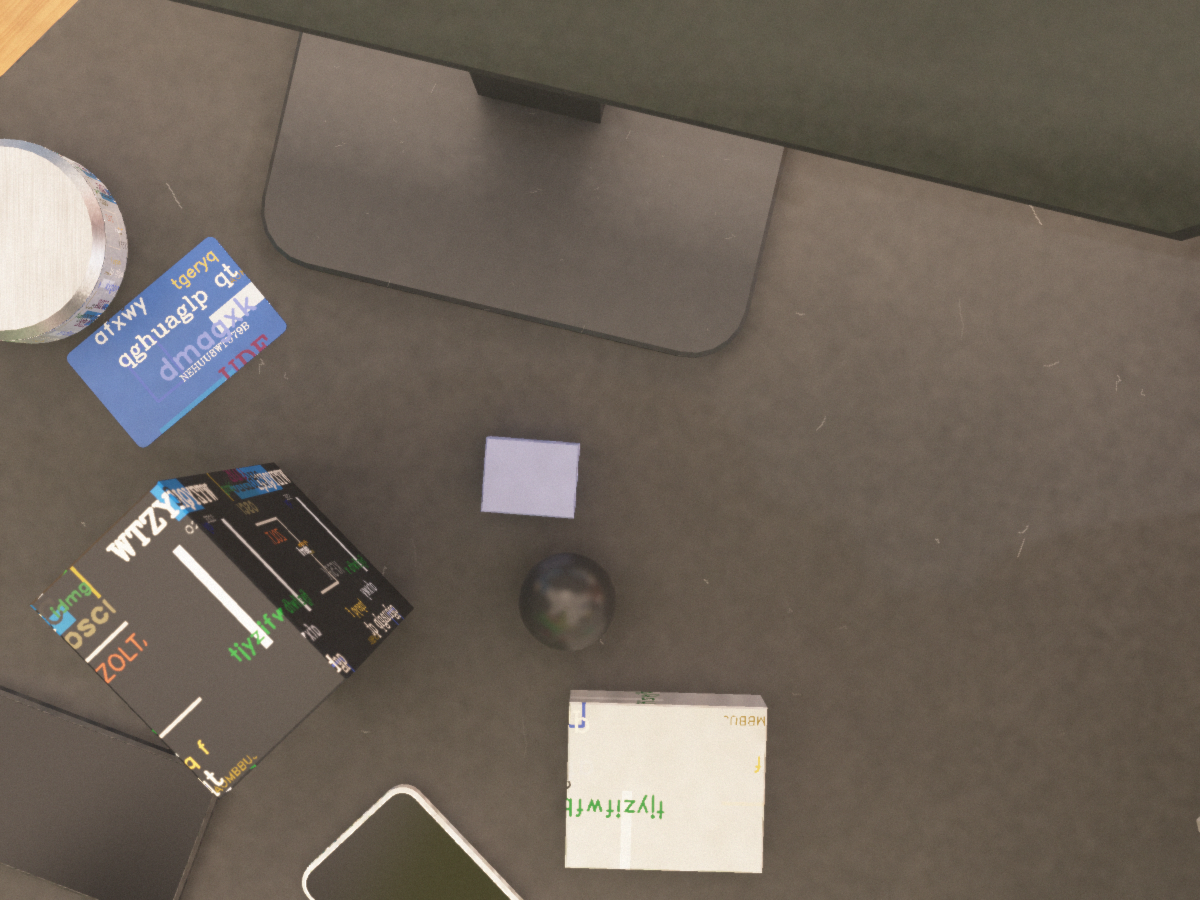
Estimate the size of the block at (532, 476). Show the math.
True size ~ 4.0 cm
Edges: (484, 473), (576, 480)
Apparent size = sqrt((576 - 484)**2 + (480 - 473)**2) = 92 px
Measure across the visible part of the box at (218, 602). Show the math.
True size ~ 9.0 cm
Edges: (128, 509), (318, 706)
Apparent size = sqrt((318 - 128)**2 + (706 - 509)**2) = 274 px
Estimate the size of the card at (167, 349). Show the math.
True size ~ 8.5 cm
Edges: (104, 403), (249, 281)
Apparent size = sqrt((249 - 104)**2 + (403 - 281)**2) = 189 px
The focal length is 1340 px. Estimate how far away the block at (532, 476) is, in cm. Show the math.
Distance from the camera = focal length * true size / apparent size = 1340 * 4.0 / 92 = 58.3 cm
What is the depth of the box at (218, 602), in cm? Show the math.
Distance from the camera = focal length * true size / apparent size = 1340 * 9.0 / 274 = 44.0 cm
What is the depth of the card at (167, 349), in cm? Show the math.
Distance from the camera = focal length * true size / apparent size = 1340 * 8.5 / 189 = 60.3 cm
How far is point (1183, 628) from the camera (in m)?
0.60
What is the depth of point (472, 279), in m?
0.59
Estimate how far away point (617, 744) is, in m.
0.58
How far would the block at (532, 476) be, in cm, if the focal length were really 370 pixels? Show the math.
Distance from the camera = focal length * true size / apparent size = 370 * 4.0 / 92 = 16.1 cm
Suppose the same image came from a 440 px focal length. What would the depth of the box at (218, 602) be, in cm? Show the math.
Distance from the camera = focal length * true size / apparent size = 440 * 9.0 / 274 = 14.5 cm
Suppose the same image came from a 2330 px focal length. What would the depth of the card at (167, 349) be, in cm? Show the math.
Distance from the camera = focal length * true size / apparent size = 2330 * 8.5 / 189 = 104.8 cm
